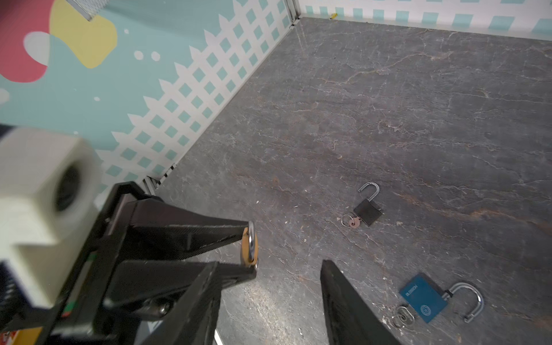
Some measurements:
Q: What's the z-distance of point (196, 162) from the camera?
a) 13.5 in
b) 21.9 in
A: b
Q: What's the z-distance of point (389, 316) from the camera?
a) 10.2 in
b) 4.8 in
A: a
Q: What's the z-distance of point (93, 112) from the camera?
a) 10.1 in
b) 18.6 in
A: b
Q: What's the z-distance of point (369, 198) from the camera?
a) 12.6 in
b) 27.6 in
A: a
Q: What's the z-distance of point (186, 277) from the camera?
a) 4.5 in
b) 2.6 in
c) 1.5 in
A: a
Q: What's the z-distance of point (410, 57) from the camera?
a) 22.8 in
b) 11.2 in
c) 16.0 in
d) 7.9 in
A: c
